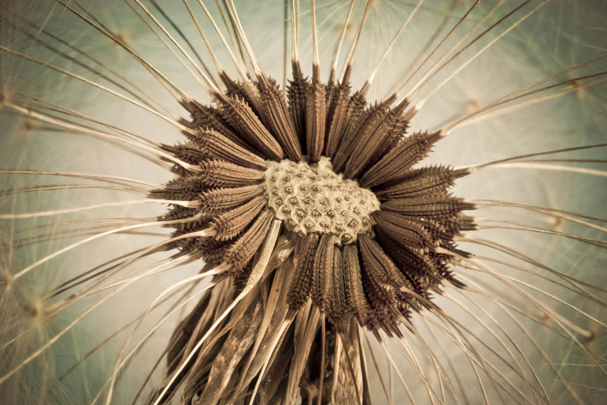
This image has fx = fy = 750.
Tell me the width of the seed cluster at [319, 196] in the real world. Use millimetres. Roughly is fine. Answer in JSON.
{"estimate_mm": 12}

